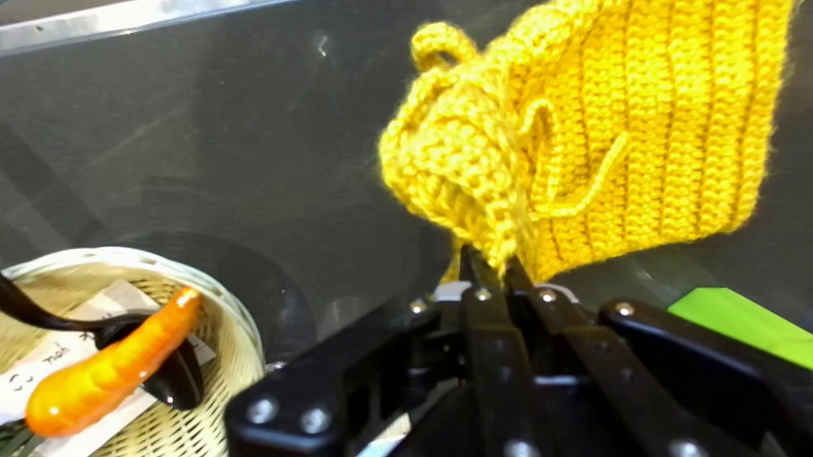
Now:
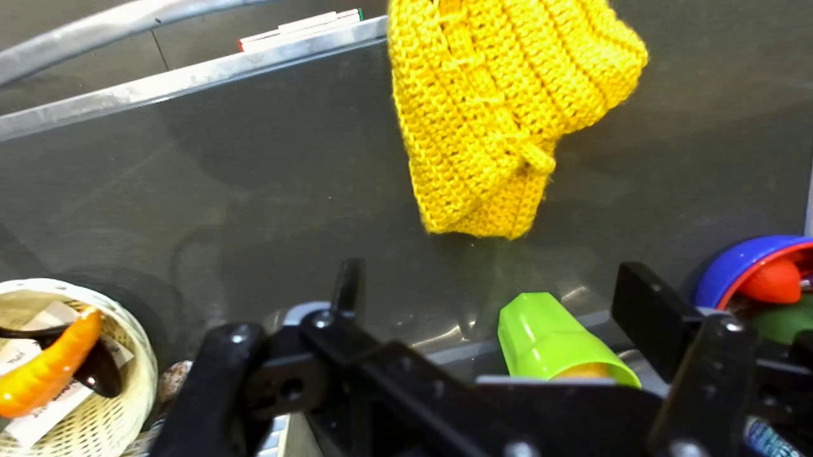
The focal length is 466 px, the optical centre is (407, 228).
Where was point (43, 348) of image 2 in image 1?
[100, 344]
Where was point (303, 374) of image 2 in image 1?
on the gripper
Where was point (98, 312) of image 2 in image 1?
[199, 297]
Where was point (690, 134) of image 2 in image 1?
out of view
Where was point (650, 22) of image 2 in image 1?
out of view
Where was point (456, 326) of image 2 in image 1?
hidden
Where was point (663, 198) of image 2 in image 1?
out of view
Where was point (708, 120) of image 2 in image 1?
out of view
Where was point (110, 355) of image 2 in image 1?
[190, 354]
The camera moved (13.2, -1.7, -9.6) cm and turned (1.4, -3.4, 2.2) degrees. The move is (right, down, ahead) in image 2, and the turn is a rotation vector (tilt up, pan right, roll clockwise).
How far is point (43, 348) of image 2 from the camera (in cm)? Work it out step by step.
Same point in image 1: (100, 344)
Lens distortion: small
With the camera's turn undone = (100, 344) rotated by (-1.4, 3.4, -2.2) degrees = (141, 363)
Parallax in x = 141 − 43 = 98 px
Pixels from centre = 141 − 407 = -266 px
Depth = (focal length × move right − pixels from centre × move ahead) / parallax = (466 × 13.2 − (-266) × (-9.6)) / 98 = (6151.2 − 2553.6) / 98 = 3597.6 / 98 = 36.7 cm
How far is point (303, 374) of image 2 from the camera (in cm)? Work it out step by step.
Same point in image 1: it moves with the camera, so can't triangulate
Depth by eye ≈ 11.1 cm
